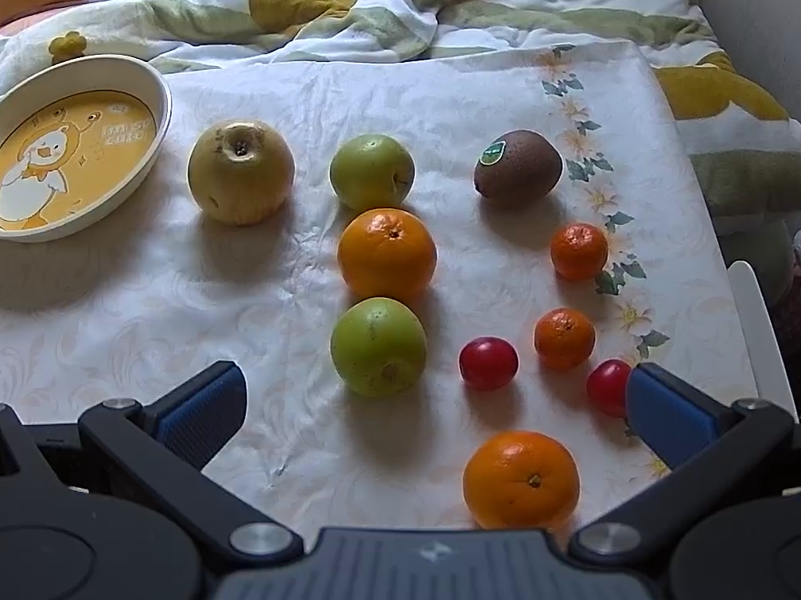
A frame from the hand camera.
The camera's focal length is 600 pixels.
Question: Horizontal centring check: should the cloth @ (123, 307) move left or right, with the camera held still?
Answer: right

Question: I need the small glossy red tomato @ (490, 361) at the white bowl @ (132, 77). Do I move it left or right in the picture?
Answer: left

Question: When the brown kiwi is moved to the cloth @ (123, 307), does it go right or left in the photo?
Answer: left

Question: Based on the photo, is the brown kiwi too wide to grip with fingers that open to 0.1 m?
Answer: no

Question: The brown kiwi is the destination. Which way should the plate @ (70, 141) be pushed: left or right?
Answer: right

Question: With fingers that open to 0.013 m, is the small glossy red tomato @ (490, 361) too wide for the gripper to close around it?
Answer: yes

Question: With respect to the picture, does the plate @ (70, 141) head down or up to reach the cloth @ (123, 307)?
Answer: down

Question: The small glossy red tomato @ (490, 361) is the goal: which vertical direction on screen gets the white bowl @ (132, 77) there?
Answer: down

